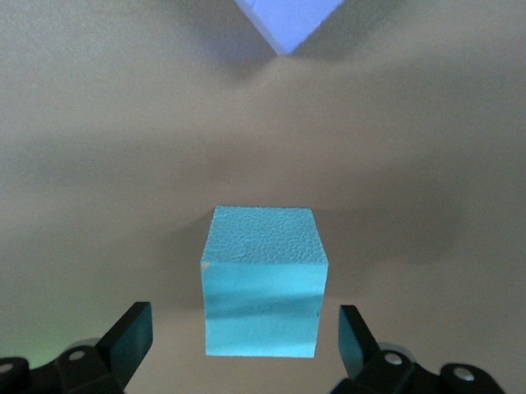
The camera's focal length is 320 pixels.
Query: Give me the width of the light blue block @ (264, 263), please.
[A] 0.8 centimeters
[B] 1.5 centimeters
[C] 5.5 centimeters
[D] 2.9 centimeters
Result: C
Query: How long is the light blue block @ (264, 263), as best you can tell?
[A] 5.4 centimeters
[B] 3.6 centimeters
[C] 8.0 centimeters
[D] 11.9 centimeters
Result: C
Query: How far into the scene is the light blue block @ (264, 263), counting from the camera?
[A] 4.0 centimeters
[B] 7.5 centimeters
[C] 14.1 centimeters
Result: C
